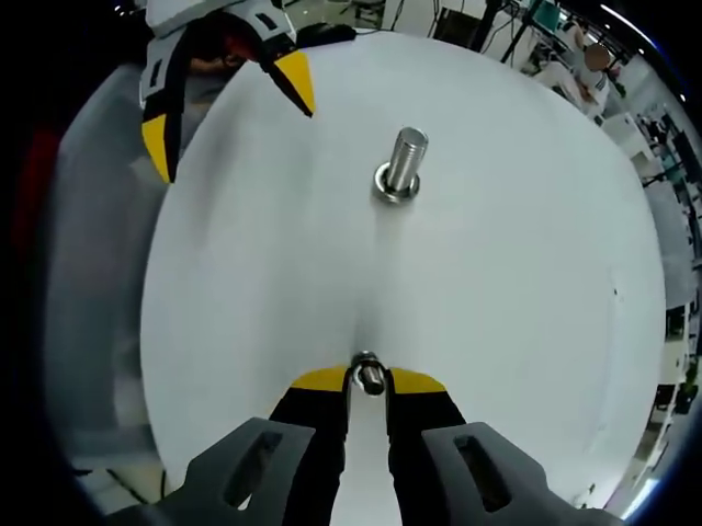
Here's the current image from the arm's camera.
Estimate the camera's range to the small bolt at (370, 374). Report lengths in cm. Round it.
~12 centimetres
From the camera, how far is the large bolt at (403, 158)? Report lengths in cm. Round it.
~13 centimetres
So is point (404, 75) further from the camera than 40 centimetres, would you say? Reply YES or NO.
NO
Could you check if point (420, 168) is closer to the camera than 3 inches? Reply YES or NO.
NO
